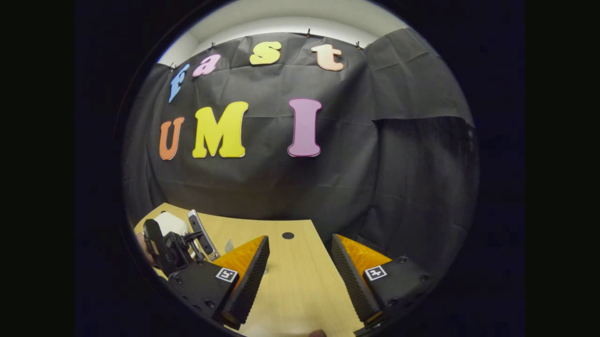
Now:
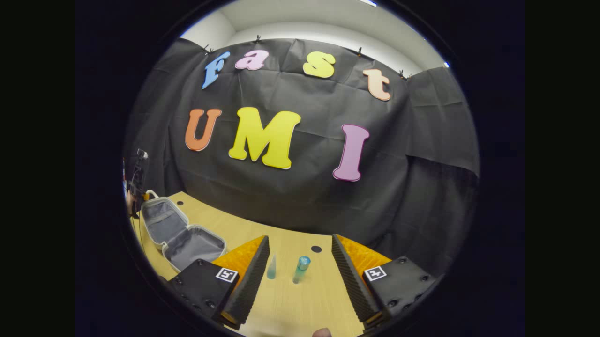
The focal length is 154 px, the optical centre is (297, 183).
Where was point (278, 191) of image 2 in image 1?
[232, 182]
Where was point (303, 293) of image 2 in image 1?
[269, 283]
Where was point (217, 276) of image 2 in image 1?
on the gripper
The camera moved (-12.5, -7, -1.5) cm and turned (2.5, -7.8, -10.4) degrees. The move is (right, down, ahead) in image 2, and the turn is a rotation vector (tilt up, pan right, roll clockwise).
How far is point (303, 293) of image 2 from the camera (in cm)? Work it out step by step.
In image 1: (269, 283)
Lens distortion: too large to triangulate
Depth by eye ≈ 40.1 cm
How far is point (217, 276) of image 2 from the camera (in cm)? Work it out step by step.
In image 1: it moves with the camera, so can't triangulate
Depth by eye ≈ 6.3 cm
